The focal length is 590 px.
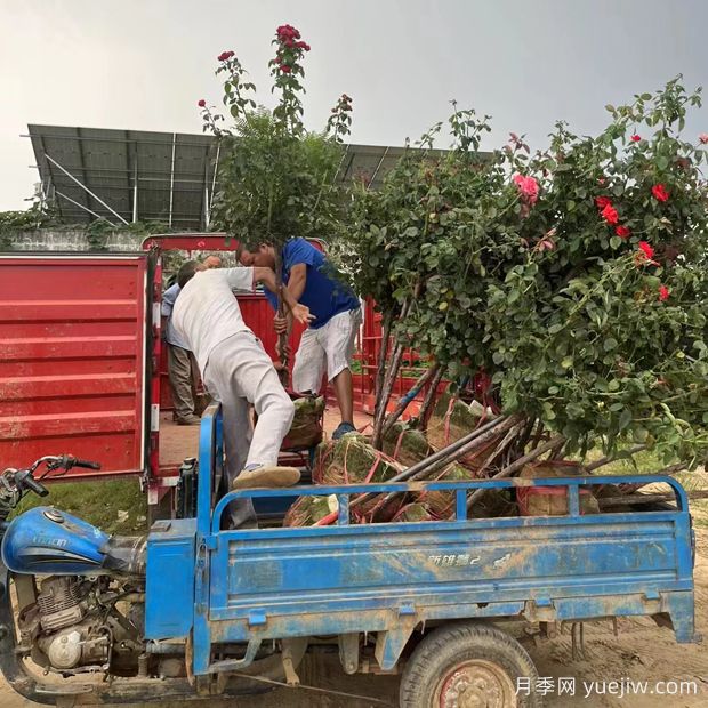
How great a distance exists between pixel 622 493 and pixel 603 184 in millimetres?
1557

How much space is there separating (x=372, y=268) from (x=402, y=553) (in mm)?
1541

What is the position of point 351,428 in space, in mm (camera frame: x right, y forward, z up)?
(-19, 3842, -487)

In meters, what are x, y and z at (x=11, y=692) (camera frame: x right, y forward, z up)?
(-1.78, 3.07, -1.76)

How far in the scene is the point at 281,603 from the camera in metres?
2.35

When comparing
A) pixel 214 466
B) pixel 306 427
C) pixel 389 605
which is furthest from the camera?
pixel 306 427

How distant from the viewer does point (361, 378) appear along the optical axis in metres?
7.17

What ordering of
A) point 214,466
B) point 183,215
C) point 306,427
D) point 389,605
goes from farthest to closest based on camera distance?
point 183,215
point 306,427
point 214,466
point 389,605

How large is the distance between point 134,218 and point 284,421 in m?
18.1

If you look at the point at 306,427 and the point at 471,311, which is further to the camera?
the point at 306,427

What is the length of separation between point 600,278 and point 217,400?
2025 millimetres

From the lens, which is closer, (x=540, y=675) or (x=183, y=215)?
(x=540, y=675)

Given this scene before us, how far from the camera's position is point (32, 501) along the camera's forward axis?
592cm

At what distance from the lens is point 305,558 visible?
2.37m

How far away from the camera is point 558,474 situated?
279 cm

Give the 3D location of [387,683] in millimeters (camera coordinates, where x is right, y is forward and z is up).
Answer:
(184, 3217, -1798)

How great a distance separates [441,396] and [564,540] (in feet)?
3.52

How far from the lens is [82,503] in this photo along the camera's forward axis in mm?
5973

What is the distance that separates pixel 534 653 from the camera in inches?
137

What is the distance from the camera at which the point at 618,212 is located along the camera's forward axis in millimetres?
2654

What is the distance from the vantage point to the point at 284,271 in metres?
4.05

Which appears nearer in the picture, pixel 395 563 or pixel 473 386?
pixel 395 563

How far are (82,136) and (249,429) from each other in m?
16.7
